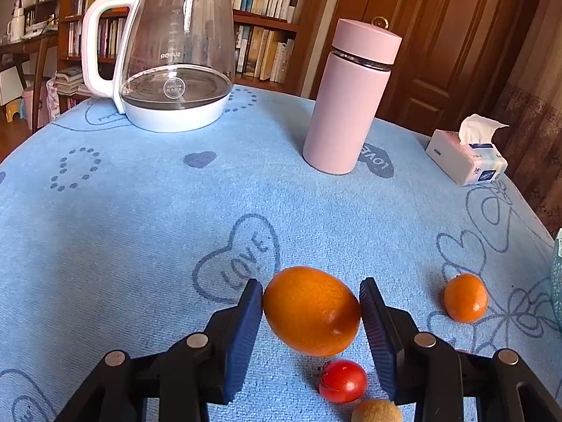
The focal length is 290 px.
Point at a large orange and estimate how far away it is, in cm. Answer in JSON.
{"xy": [312, 311], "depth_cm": 10.5}
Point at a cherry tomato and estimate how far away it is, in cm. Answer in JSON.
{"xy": [343, 381], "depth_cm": 13.1}
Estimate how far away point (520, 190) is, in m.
0.81
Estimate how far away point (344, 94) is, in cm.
25.8
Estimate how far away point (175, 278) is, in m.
0.17
